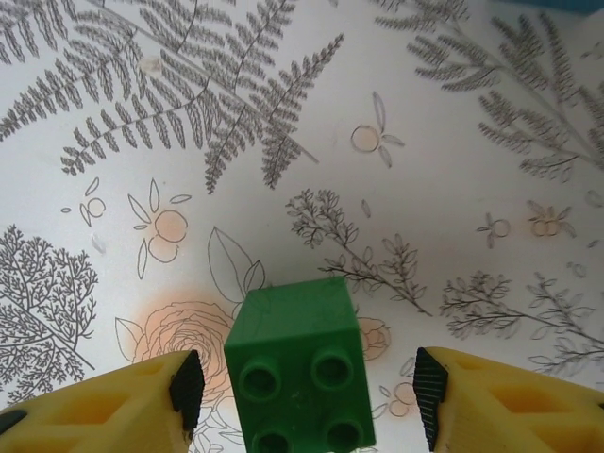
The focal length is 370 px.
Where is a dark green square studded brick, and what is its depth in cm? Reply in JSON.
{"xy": [296, 369], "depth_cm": 8.4}
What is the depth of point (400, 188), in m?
0.115
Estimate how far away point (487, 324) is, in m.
0.123
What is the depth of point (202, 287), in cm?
12.1
